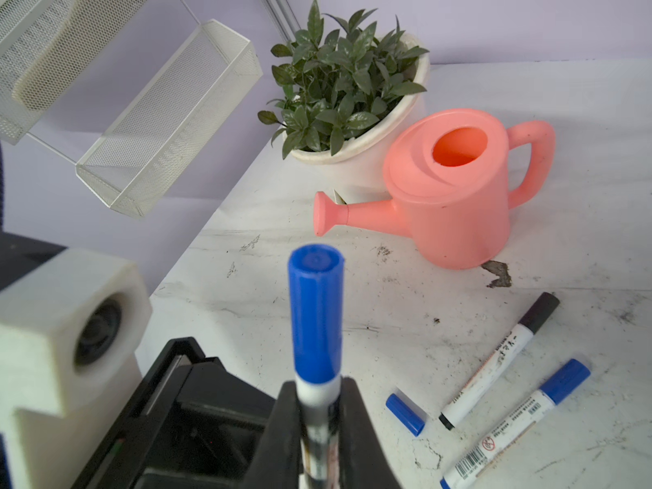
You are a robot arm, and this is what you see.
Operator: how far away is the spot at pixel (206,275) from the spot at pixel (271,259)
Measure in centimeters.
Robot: approx. 15.6 centimeters
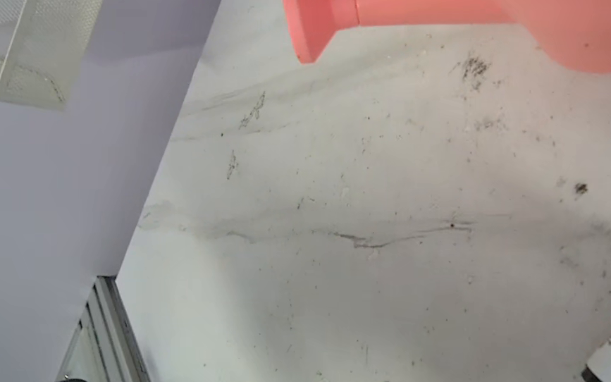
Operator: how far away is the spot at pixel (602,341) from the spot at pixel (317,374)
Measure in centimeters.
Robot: approx. 19.2 centimeters
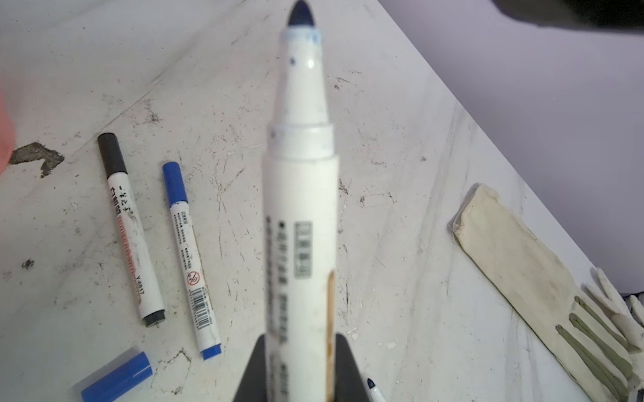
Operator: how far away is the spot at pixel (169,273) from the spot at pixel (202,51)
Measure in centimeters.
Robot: approx. 22.6 centimeters
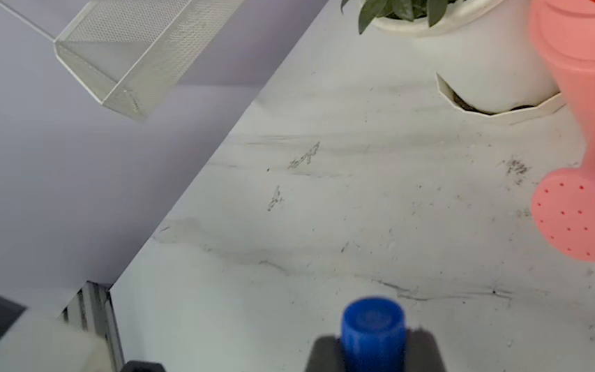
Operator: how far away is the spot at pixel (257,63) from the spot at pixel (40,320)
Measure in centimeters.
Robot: approx. 61.6 centimeters
